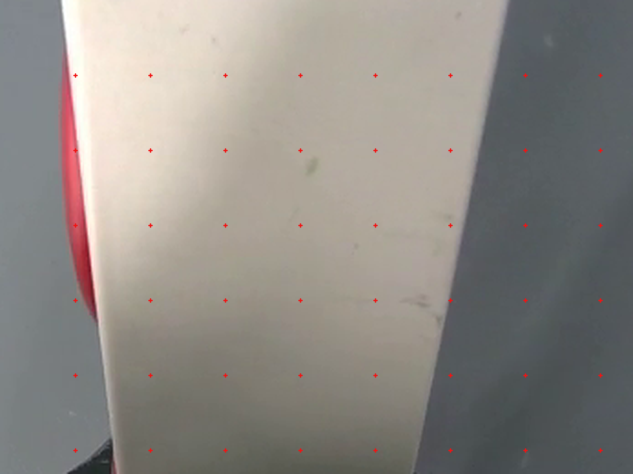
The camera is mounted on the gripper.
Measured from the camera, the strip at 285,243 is 64 mm away.
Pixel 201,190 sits 62 mm from the camera.
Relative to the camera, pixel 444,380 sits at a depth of 179 mm.
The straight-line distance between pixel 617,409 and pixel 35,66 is 191 mm.
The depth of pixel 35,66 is 223 mm.
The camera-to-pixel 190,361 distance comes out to 68 mm.
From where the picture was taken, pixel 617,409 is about 165 mm away.
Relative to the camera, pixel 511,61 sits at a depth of 176 mm.
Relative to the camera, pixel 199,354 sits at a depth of 68 mm.
